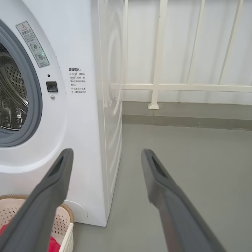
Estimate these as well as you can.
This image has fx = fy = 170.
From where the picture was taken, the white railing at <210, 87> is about 49.2 inches away.
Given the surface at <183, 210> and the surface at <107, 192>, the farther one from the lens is the surface at <107, 192>.
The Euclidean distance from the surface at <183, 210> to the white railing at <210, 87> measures 52.1 inches.
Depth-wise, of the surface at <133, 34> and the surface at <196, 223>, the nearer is the surface at <196, 223>.
